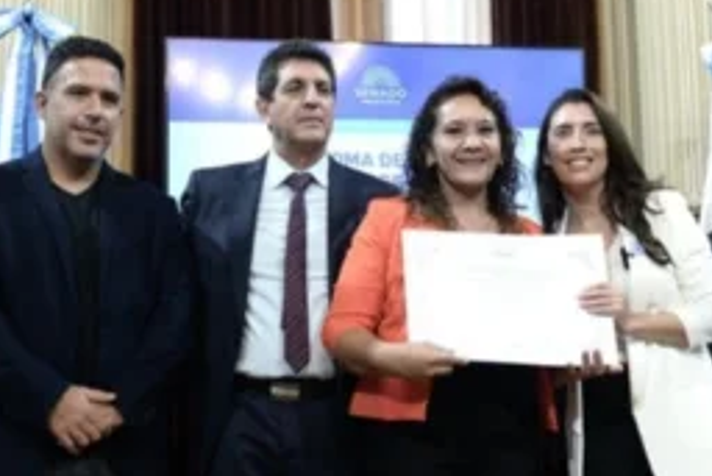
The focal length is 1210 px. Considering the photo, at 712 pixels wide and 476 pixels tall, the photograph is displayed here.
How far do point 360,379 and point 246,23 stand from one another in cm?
280

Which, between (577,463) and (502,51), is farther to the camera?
(502,51)

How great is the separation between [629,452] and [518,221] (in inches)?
18.5

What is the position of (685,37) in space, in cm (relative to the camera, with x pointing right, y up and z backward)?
(118, 71, -440)

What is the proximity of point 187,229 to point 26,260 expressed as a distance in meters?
0.32

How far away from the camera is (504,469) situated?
2.06 m

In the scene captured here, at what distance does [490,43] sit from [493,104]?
9.13ft

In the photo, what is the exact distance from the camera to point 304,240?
7.46 ft

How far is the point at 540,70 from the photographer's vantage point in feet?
14.3

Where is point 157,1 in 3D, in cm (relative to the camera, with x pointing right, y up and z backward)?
(-75, 88, -466)

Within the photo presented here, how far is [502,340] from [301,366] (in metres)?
0.39

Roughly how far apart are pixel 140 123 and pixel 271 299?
7.96 feet

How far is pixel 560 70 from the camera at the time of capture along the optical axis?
4.38m

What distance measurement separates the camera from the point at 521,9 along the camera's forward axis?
488 centimetres

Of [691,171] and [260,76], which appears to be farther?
[691,171]

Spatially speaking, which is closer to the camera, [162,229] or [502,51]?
[162,229]

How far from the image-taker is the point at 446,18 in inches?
198

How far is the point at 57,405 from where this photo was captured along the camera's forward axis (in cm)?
202

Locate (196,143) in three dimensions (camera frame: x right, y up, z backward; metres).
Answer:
(-0.54, 0.32, -4.19)

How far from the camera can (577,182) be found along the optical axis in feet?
7.35

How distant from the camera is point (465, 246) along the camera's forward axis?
6.74 ft
